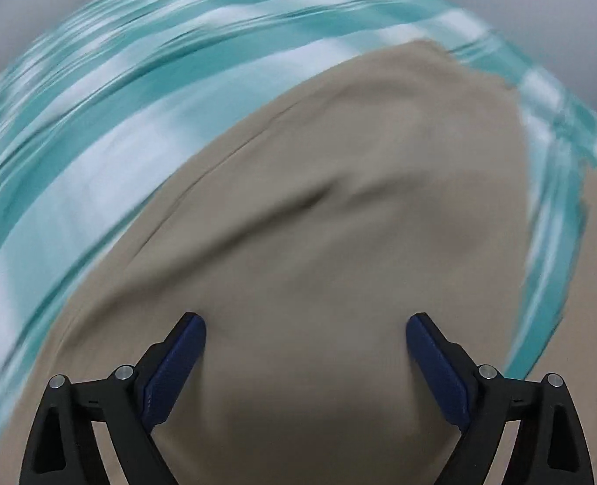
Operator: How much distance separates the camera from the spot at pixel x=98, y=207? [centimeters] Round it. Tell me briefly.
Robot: I'd say 12 cm.
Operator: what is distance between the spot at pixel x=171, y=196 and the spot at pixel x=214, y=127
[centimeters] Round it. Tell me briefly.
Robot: Approximately 5 cm.
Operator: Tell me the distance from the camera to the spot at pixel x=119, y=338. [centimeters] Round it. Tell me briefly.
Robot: 10 cm.
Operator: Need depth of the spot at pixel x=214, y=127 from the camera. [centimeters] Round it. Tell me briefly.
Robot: Depth: 15 cm.
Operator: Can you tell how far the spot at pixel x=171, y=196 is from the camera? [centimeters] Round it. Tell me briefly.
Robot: 13 cm or so.
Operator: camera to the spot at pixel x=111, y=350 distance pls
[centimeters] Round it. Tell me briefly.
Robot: The spot at pixel x=111, y=350 sits about 9 cm away.
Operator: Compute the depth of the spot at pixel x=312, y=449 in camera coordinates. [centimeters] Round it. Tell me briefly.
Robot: Roughly 9 cm from the viewpoint.
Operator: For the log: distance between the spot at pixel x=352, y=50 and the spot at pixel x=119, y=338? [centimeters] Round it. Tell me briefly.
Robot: Just about 27 cm.
